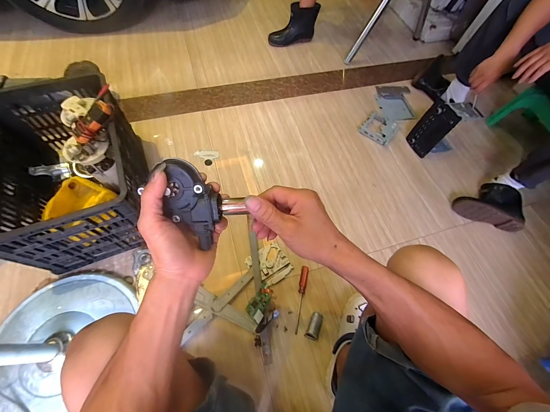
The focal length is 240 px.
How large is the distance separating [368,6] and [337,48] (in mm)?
422

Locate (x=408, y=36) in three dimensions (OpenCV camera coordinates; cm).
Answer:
(69.3, -88.2, 126.5)

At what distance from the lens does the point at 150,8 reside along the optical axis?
129.0 cm

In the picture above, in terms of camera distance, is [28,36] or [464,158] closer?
[464,158]

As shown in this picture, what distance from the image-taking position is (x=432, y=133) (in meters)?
0.88

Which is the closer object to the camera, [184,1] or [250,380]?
[250,380]

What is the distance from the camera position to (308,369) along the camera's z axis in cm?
66.1

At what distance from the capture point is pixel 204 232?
0.986ft

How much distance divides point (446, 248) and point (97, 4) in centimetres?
176.6

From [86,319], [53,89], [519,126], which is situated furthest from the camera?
[519,126]

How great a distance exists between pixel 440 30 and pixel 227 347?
1651 mm

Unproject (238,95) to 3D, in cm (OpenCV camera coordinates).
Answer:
(-16.4, -48.8, 107.7)

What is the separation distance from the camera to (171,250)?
0.27 m

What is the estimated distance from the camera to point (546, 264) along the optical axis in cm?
78.9

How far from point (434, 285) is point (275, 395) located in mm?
521

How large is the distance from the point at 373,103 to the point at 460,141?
1.258 ft

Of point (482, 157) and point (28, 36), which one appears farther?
point (28, 36)

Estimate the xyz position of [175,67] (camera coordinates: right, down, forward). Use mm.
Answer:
(-461, -644, 1132)

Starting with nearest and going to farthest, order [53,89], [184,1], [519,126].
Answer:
[53,89] → [519,126] → [184,1]

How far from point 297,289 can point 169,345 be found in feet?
1.72

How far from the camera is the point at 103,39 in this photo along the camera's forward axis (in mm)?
1190

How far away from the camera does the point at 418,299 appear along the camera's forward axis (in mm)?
283

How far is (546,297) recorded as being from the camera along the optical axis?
0.76 meters
